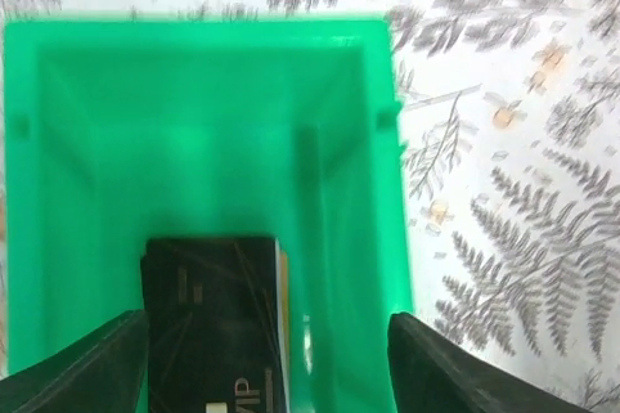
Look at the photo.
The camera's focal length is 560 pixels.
How should the gripper move laterally to back off from the black credit card: to the right or to the left?
right
For reaching the green bin seen at (192, 46), does the black credit card go up or down in the picture?
up
is the green bin seen at (192, 46) on the right or left of the robot hand in this shot?
left
